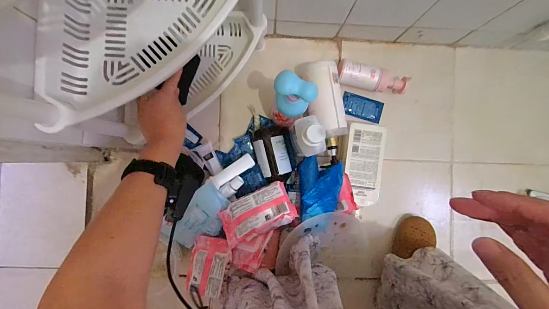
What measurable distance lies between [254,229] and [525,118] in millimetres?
749

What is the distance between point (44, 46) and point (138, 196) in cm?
22.7

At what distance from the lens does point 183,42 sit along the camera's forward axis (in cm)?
38.5

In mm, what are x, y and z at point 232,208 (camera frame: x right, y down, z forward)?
(-90, 116, 564)

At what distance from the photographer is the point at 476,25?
614 millimetres

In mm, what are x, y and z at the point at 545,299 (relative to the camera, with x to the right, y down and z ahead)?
(163, 87, 158)

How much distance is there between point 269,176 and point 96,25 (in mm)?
401

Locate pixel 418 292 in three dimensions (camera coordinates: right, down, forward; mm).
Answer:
(276, 263, 501)

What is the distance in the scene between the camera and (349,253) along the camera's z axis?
64.7cm

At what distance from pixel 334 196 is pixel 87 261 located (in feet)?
1.45

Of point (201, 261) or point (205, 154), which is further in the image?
point (205, 154)

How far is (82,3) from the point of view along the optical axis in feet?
1.23

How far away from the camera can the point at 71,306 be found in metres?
0.23

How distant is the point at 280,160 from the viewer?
1.950ft

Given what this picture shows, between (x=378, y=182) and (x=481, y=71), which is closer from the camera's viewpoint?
(x=378, y=182)

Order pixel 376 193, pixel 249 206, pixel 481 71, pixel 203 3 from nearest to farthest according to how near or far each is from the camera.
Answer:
1. pixel 203 3
2. pixel 249 206
3. pixel 376 193
4. pixel 481 71

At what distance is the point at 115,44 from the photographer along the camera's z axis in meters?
0.38

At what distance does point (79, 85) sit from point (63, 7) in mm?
100

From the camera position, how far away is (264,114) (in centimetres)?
66.3

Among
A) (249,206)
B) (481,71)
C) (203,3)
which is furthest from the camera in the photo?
(481,71)

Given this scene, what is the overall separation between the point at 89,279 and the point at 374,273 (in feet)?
2.04

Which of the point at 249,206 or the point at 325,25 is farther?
the point at 325,25

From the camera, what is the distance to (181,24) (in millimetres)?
385
